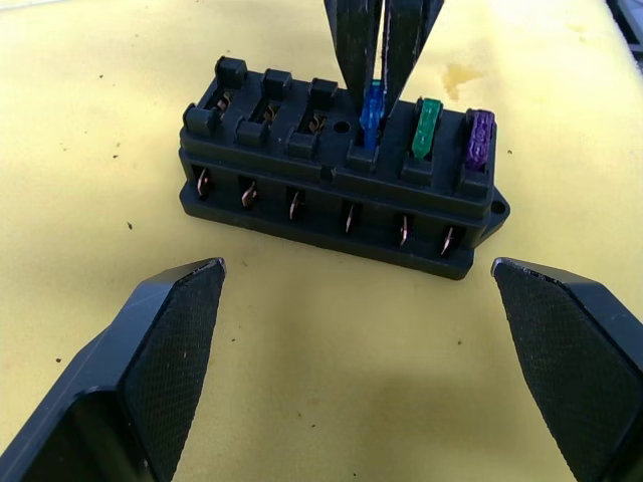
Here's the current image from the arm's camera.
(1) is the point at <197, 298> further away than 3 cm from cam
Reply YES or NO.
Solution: YES
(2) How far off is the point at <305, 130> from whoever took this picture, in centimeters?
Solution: Approximately 12.6 cm
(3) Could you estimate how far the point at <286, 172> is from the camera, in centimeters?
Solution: Approximately 11.8 cm
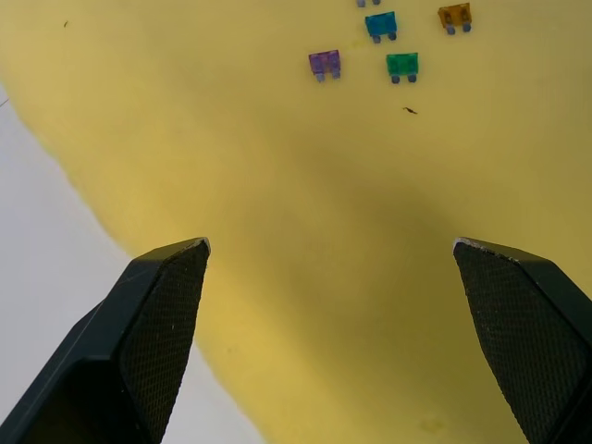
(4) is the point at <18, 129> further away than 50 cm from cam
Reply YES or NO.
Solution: NO
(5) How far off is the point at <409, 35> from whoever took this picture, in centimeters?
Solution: Approximately 23.2 cm
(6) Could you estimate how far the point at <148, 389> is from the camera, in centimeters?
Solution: Approximately 6.4 cm
